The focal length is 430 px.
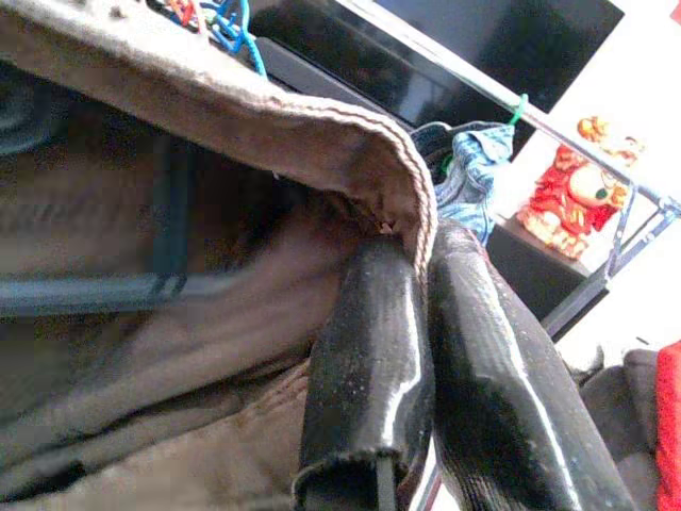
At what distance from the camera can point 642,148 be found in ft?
4.07

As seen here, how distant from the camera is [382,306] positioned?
2.45 inches

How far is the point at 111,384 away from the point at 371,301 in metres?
0.09

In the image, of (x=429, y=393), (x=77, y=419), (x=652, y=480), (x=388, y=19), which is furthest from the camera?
(x=652, y=480)

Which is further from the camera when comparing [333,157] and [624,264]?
[624,264]

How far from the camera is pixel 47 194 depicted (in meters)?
0.11

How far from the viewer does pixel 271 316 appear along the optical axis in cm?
10.7

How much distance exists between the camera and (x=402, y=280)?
0.220 feet

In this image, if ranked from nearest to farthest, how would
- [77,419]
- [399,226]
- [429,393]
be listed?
[429,393], [399,226], [77,419]

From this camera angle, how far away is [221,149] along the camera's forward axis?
0.08m

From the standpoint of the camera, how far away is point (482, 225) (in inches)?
19.19

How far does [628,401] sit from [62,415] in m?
1.15

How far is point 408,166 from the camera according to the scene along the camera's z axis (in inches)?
2.82

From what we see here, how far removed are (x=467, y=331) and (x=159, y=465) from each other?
8.7 centimetres

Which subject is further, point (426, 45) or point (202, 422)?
point (426, 45)

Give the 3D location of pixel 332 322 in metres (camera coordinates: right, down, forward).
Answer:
(-0.001, 0.011, 0.065)

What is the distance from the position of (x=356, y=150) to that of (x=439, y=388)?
0.04 metres

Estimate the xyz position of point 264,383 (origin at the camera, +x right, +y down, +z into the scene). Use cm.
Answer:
(-1.9, 3.4, 10.7)

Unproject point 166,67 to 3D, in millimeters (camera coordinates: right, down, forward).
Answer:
(-26, -28, 64)

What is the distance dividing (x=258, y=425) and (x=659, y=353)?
3.642ft

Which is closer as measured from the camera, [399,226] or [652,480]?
[399,226]

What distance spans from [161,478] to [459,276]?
87mm

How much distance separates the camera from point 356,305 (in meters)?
0.06
